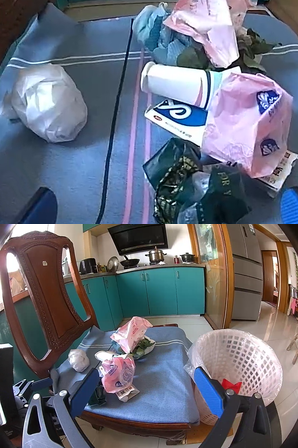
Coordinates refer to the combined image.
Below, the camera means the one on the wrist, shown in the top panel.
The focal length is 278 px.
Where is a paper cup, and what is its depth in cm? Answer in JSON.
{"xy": [174, 84], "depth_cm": 23.6}
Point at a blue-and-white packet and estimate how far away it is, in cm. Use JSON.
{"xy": [179, 115], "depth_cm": 24.9}
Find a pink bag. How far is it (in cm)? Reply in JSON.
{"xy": [247, 125], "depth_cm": 17.9}
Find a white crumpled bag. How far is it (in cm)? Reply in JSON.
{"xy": [48, 102], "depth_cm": 21.9}
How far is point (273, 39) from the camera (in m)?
0.386
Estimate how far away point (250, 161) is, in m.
0.177
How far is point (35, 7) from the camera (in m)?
0.353
